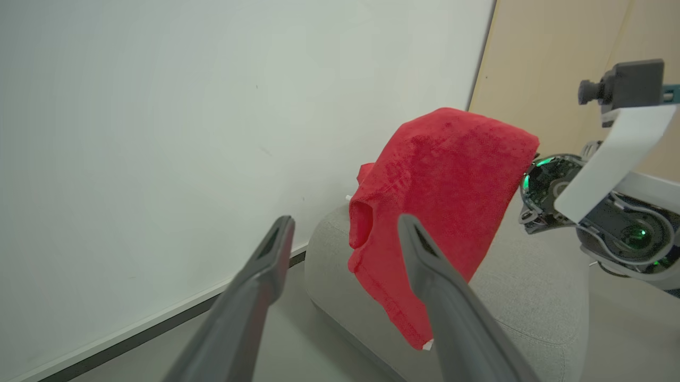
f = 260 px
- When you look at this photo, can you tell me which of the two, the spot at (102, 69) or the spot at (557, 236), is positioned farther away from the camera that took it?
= spot at (557, 236)
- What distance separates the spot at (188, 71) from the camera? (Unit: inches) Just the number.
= 19.7
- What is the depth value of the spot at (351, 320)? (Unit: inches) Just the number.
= 22.2
